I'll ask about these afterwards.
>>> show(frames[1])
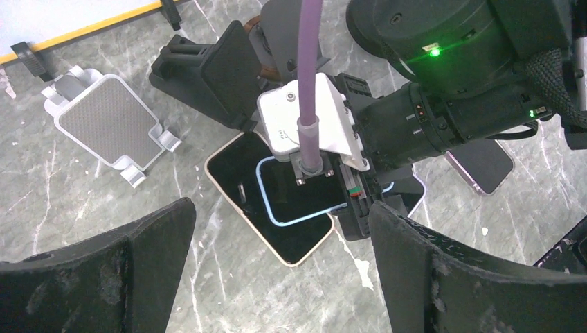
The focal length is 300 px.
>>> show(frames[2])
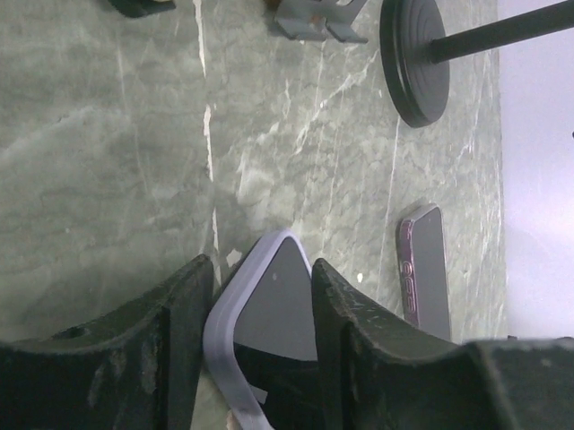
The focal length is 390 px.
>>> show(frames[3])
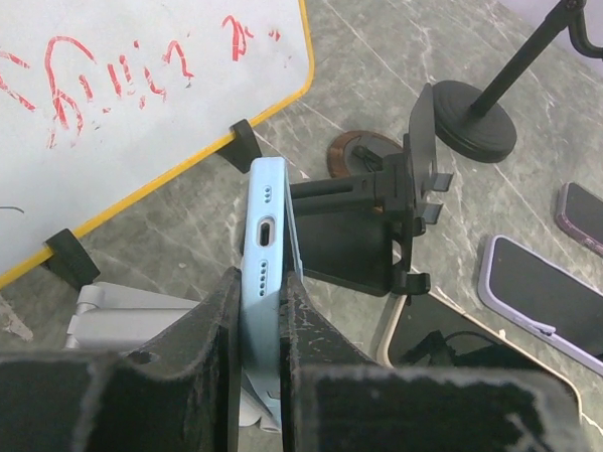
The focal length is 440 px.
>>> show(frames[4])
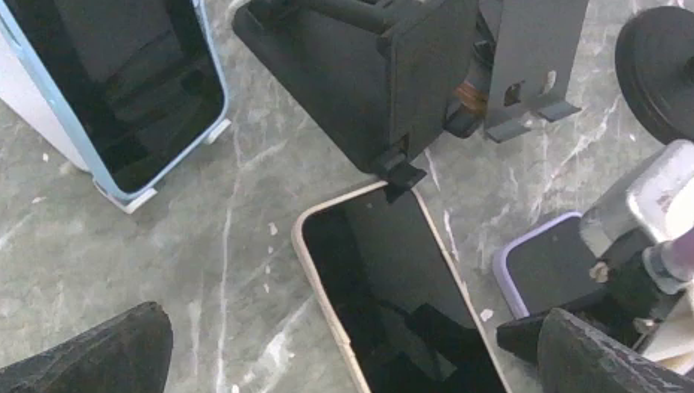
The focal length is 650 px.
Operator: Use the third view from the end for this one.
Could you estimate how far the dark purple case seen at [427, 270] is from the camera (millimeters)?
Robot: Approximately 315 mm.
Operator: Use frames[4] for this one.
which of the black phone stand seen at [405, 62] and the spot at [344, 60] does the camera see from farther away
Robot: The spot at [344, 60] is deeper.
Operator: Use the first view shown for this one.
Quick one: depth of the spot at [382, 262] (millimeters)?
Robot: Maybe 125 mm.
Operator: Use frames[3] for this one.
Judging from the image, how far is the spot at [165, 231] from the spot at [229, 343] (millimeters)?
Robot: Just about 214 mm.
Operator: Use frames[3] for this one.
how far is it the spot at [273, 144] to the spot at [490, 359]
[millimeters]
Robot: 236 mm
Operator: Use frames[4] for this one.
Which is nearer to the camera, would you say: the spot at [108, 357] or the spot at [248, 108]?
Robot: The closer one is the spot at [108, 357].
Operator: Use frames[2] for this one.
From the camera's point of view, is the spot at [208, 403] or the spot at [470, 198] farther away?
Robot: The spot at [470, 198] is farther.
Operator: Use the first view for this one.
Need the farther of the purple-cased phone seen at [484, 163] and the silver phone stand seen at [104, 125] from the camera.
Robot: The purple-cased phone is further away.
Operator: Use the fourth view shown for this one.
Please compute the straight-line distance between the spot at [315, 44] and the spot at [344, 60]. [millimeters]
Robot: The distance is about 18 mm.
